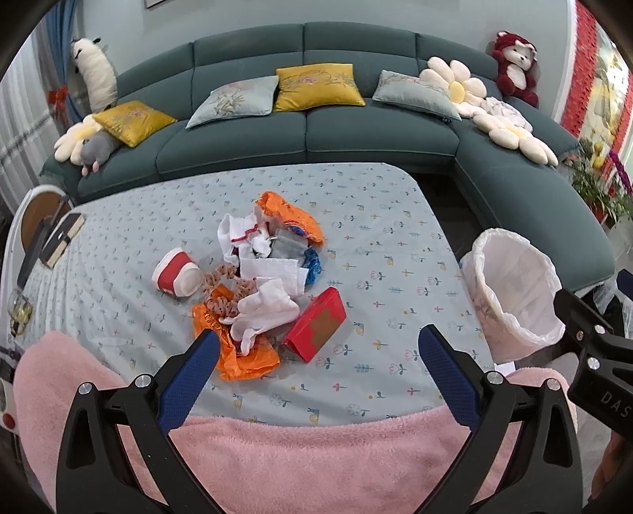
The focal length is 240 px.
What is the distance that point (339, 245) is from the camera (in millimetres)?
427

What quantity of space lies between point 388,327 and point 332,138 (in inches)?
32.24

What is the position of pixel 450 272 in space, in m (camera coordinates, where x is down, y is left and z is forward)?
(0.026, -0.233, 0.381)

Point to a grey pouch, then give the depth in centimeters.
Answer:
(286,248), 38.2 centimeters

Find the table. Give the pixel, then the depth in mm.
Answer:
(388, 253), 412 mm

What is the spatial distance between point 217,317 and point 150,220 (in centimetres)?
36.9

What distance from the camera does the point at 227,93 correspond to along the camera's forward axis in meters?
0.942

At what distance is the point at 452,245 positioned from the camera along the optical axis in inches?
39.31

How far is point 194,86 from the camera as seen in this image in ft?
3.649

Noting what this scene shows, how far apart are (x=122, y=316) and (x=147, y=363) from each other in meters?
0.118

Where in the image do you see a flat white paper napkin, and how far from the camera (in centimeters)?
(273,271), 32.6 centimeters

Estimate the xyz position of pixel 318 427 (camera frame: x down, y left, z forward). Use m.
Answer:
(0.203, -0.001, 0.239)

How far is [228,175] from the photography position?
1.939 feet

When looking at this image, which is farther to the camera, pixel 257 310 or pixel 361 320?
pixel 361 320

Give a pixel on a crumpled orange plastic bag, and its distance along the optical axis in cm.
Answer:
(290, 213), 36.8 cm

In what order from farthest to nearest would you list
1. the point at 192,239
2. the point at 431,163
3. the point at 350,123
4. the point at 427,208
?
the point at 431,163 > the point at 350,123 > the point at 427,208 > the point at 192,239

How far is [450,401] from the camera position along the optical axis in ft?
0.244

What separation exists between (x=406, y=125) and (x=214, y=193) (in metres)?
0.842

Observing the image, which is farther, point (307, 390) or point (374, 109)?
point (374, 109)

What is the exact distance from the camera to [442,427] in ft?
0.711

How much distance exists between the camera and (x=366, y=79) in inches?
44.18
